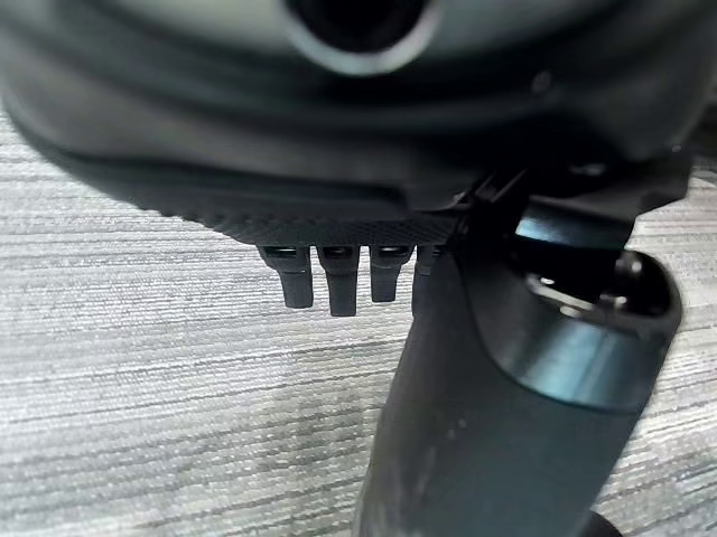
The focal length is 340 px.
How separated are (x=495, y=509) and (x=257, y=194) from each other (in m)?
0.074

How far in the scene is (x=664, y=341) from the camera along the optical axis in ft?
0.162

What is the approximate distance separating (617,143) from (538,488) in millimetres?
57

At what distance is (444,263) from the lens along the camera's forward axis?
0.216 feet

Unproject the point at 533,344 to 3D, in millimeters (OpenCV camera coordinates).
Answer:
(23, 8, 49)

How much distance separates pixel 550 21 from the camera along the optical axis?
0.138 feet

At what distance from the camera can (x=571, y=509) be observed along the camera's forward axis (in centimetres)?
5.9

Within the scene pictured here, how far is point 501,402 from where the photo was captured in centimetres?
5.2

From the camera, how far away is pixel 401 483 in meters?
0.076

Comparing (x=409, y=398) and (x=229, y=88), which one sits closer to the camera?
(x=229, y=88)

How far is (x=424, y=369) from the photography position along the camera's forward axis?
6.7cm

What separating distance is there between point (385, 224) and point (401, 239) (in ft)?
0.033

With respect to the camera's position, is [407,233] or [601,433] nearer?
[601,433]

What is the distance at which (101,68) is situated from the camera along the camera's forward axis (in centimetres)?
4.6

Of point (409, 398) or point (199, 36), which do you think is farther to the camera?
point (409, 398)

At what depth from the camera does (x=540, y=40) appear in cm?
4.4

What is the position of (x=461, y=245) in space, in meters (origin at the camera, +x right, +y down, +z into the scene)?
(0.016, -0.007, 0.063)

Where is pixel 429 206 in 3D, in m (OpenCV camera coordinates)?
(0.011, -0.016, 0.069)

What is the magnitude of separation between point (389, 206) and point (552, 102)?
0.032 m

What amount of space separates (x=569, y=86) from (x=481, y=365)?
4.3 centimetres

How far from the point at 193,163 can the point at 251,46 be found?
0.95 inches
